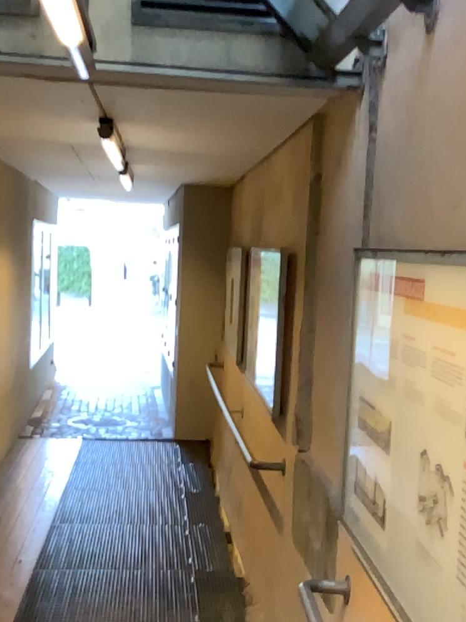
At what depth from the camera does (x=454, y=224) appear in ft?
7.50

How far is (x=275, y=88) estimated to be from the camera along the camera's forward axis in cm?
383

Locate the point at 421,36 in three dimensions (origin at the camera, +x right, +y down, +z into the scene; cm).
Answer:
(49, -71, 259)

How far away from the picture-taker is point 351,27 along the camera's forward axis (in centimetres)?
304

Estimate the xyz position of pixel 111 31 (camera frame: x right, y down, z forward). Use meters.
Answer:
(-0.44, -1.01, 3.67)

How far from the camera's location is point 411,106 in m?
2.70

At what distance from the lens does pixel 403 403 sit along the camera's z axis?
8.05ft

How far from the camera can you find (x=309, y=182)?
15.9 ft

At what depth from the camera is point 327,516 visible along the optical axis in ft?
13.0

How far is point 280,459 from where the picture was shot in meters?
4.91

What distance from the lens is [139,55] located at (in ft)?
12.4
